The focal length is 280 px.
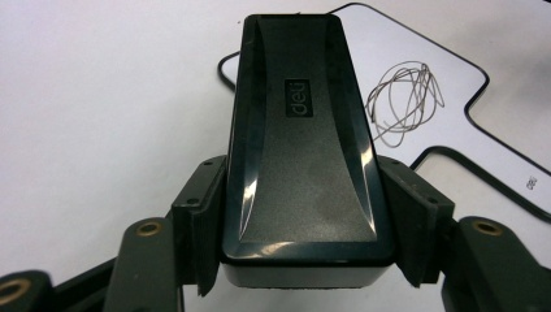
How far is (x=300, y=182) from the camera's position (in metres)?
0.08

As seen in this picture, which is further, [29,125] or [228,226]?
[29,125]

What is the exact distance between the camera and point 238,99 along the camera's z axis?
3.83 inches

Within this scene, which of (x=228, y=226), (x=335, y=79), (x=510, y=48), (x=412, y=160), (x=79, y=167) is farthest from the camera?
(x=510, y=48)

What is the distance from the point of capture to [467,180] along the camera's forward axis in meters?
0.19

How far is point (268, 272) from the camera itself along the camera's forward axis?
0.07 m

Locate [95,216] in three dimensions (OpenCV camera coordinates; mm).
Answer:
(-94, 31, 146)

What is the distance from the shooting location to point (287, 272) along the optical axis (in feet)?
0.24

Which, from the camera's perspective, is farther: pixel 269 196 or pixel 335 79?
pixel 335 79

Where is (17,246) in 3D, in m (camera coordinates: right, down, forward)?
(-0.122, 0.043, 0.133)

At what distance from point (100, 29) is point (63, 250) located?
7.35 inches

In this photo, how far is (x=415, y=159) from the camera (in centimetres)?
19.1

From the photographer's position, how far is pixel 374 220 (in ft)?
0.25

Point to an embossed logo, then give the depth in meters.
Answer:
(296, 98), 0.099 meters

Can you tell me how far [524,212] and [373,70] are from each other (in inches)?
5.85

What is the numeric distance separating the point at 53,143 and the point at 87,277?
148 millimetres

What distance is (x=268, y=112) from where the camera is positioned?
0.311ft

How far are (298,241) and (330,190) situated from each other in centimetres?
1.7
